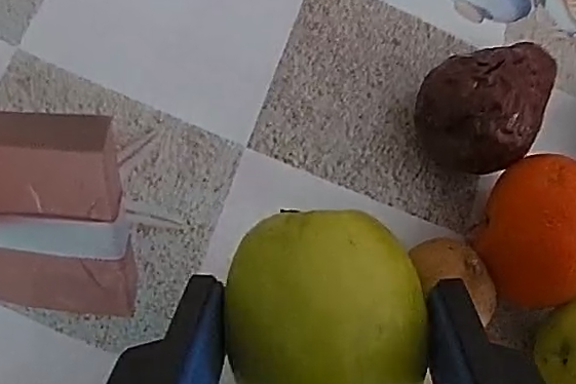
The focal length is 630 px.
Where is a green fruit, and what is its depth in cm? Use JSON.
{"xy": [321, 309], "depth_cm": 10.2}
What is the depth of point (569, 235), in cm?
14.3
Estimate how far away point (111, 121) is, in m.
0.153
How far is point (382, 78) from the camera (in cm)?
18.1
